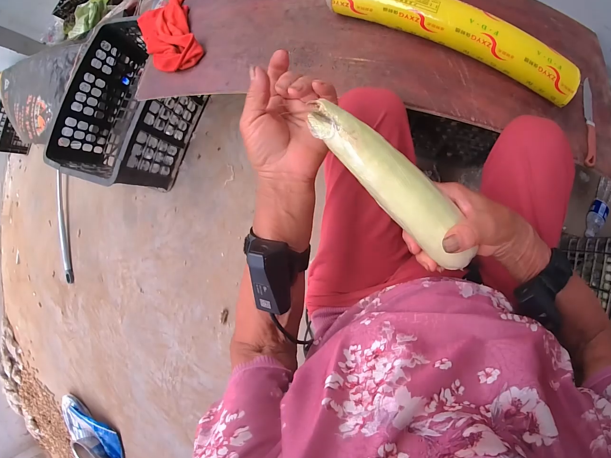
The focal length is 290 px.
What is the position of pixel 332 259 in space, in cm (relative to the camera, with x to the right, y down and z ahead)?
(3.7, 4.1, 39.0)

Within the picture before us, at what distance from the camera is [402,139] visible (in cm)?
34.2

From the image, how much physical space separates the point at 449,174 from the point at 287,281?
0.57 meters

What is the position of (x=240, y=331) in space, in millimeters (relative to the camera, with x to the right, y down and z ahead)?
(-74, 113, 306)

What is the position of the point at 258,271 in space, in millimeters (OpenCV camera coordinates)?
(-40, 35, 239)

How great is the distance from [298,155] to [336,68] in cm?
26.0

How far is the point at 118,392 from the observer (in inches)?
35.42

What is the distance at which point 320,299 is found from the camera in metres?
0.41

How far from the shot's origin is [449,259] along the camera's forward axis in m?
0.25

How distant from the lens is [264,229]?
11.13 inches

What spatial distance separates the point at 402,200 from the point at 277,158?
11.5cm

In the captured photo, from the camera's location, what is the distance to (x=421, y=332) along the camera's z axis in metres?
0.23

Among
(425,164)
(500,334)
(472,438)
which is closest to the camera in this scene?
(472,438)

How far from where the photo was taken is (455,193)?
0.835 ft

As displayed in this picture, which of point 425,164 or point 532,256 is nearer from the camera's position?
point 532,256

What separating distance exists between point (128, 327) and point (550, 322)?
1.15 metres

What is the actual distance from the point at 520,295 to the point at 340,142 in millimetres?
230

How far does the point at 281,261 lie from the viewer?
9.79 inches

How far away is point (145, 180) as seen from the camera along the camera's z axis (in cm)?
69.4

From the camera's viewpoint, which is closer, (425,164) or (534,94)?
(534,94)

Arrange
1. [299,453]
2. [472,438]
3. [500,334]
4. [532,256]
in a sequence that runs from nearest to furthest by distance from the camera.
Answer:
[472,438]
[299,453]
[500,334]
[532,256]

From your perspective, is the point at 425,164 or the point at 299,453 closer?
the point at 299,453

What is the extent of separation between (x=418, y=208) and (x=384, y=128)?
14.3 centimetres
